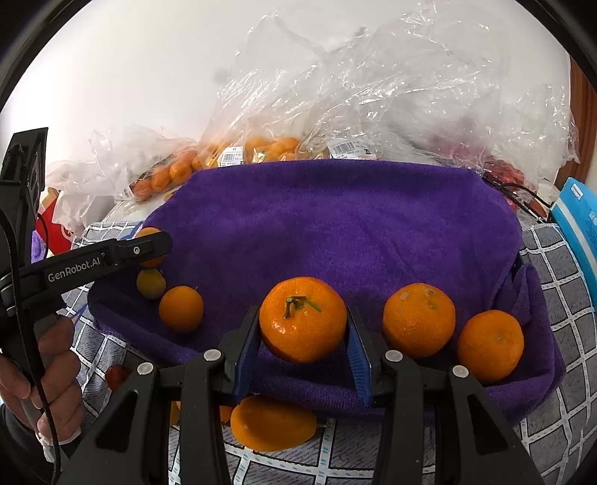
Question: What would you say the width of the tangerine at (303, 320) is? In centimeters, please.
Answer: About 4.1 cm.

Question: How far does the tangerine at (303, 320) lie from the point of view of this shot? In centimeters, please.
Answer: About 9.6 cm.

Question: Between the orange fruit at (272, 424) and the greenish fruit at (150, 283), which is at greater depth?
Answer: The greenish fruit.

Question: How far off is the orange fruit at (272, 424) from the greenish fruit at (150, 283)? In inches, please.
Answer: About 5.7 in.

